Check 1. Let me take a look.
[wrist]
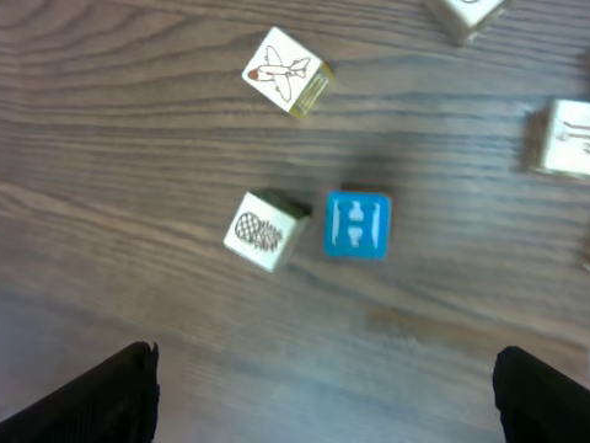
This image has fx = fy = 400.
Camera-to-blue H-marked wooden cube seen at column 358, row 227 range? about 0.190 m
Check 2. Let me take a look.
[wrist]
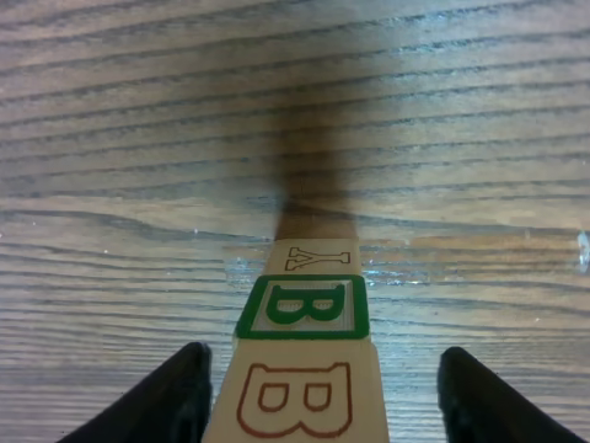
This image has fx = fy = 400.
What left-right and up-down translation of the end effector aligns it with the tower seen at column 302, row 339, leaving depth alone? left by 0.007 m, up by 0.013 m
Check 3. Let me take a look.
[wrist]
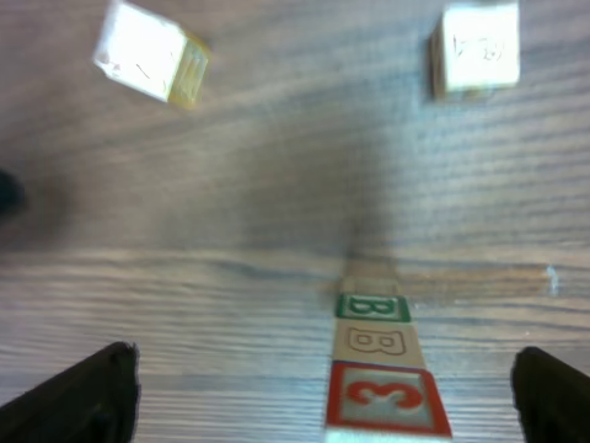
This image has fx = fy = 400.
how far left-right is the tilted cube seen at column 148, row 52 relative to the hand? left by 0.080 m
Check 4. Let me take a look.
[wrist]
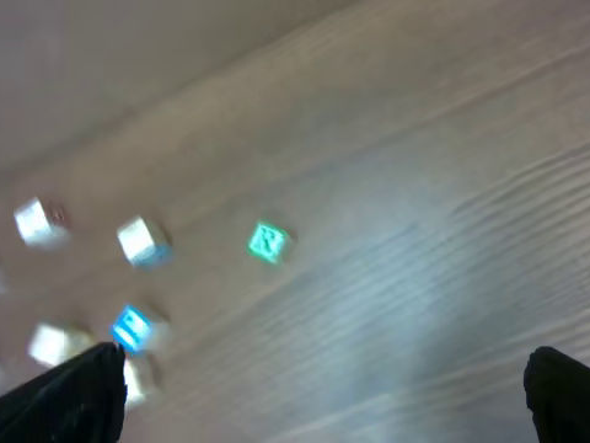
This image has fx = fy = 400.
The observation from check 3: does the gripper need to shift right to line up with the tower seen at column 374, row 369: yes
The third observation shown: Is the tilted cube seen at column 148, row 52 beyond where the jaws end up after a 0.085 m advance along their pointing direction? yes
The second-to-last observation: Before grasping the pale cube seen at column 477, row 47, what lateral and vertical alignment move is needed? right by 0.056 m, up by 0.068 m
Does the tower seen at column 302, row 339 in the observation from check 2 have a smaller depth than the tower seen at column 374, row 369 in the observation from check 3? yes
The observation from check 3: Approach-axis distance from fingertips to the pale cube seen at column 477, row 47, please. about 0.102 m
